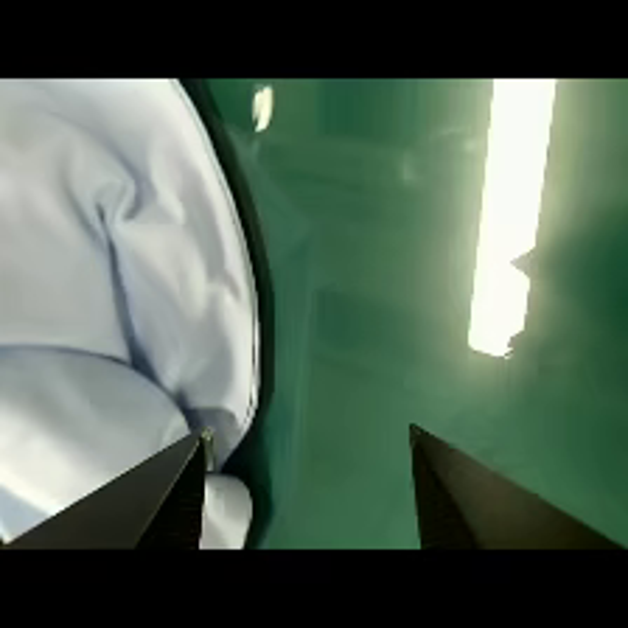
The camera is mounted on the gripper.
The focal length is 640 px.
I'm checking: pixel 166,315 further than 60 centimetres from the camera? No
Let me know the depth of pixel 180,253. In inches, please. 10.5
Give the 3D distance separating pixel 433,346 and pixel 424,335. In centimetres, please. 0.5
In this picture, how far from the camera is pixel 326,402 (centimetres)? 26.4
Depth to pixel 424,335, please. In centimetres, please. 22.4
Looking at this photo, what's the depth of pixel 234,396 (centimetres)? 27.9
